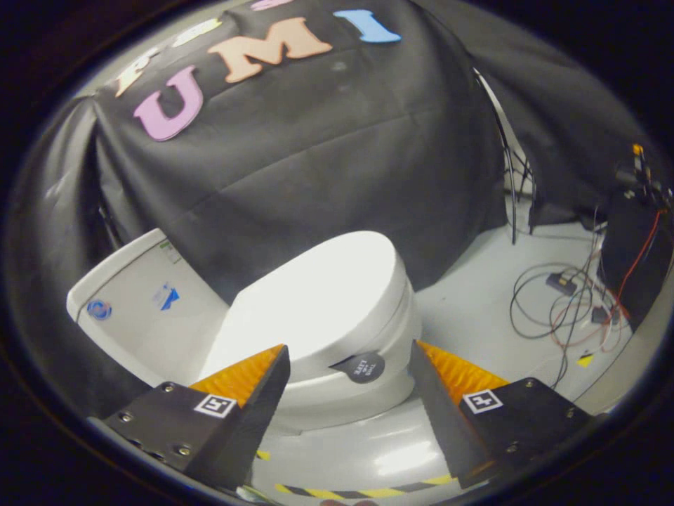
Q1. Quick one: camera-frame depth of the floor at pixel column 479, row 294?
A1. 0.738 m.

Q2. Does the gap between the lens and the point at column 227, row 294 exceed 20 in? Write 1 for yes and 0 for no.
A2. 1

